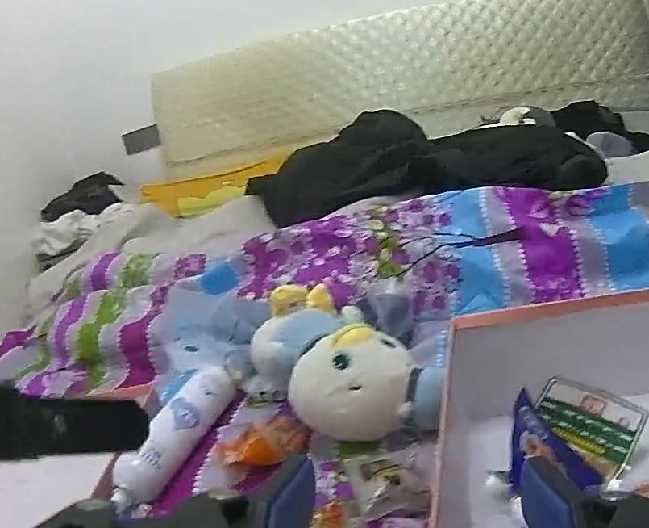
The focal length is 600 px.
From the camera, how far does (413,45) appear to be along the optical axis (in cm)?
198.3

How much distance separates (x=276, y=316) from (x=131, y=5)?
195.7 centimetres

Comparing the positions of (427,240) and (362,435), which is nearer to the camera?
(362,435)

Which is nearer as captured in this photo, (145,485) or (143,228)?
(145,485)

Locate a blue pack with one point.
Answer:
(532, 444)

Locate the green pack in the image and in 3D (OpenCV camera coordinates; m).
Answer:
(584, 424), at (0.224, 0.137, 0.470)

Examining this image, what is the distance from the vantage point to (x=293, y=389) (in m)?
0.598

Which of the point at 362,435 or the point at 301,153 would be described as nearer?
the point at 362,435

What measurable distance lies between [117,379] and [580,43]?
5.926 feet

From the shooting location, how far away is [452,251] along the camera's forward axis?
82.4cm

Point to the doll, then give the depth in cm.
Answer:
[344, 376], 56.7 cm

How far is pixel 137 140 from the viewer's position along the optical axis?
7.638 ft

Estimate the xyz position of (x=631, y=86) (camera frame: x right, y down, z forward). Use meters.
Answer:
(1.055, -0.656, 1.852)

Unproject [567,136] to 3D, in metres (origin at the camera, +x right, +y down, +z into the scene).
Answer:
(0.467, -0.261, 1.090)

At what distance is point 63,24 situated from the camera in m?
2.200

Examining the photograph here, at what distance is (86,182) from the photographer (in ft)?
7.618

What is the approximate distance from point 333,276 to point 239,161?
1432 mm

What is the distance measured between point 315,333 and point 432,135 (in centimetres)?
152.9

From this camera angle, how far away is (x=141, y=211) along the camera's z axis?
149.8cm

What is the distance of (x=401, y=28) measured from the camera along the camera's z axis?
197.5 centimetres
